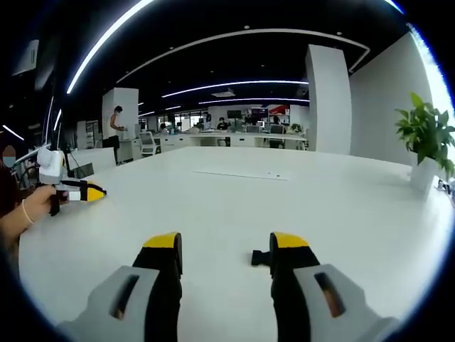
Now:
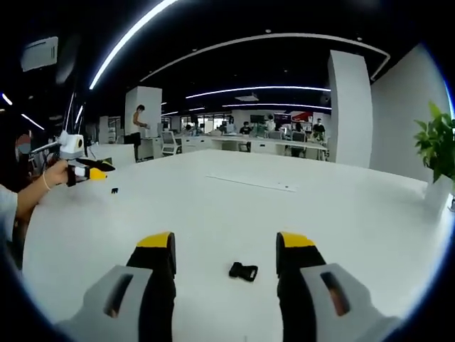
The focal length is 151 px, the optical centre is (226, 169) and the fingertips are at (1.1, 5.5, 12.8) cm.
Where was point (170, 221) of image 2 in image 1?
[166, 219]
